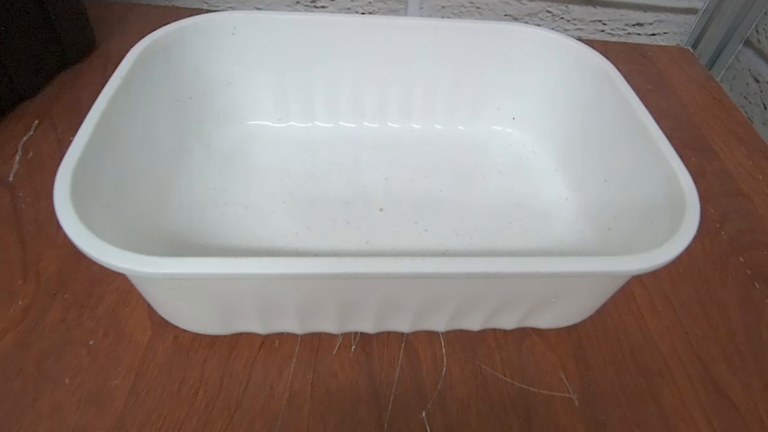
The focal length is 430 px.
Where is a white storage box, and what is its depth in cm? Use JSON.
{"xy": [317, 171], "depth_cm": 25.2}
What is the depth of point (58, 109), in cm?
26.8
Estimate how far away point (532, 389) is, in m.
0.180
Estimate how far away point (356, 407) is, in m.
0.170
